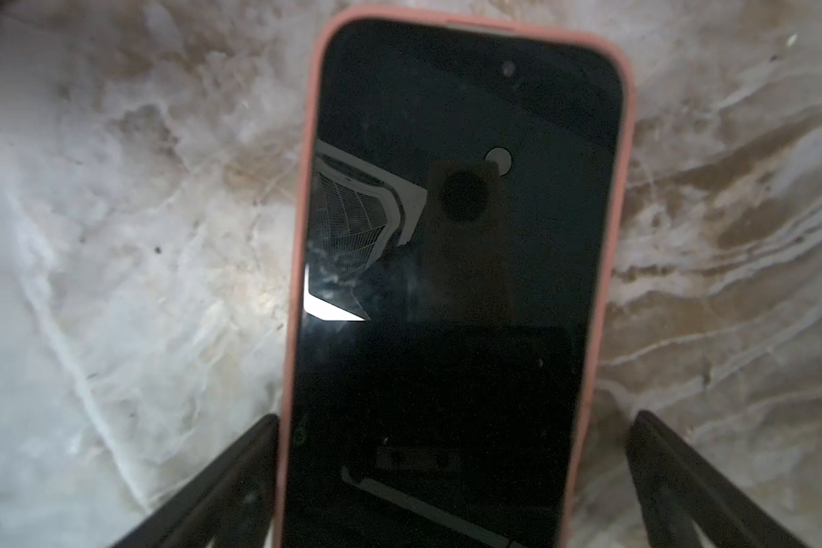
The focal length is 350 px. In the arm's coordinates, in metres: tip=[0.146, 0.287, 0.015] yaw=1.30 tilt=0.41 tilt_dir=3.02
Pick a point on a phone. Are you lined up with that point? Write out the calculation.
Phone: at (453, 272)
Where the gripper would land: (455, 431)
Error right in the image ≈ 0.000 m
Error up in the image ≈ 0.041 m
Image right, in the arm's axes = (cos(yaw), sin(yaw)) = (cos(1.30), sin(1.30)) = (0.267, 0.964)
Image up, in the arm's axes = (-sin(yaw), cos(yaw)) = (-0.964, 0.267)
Move = error right * image right + error up * image up = 0.000 * (0.267, 0.964) + 0.041 * (-0.964, 0.267) = (-0.040, 0.011) m
New position = tip + move = (0.146, 0.287) + (-0.040, 0.011) = (0.106, 0.298) m
Length of the move = sqrt((-0.040)^2 + 0.011^2) = 0.041 m
Lined up (within 0.02 m)? 0.041 >= 0.02, so no
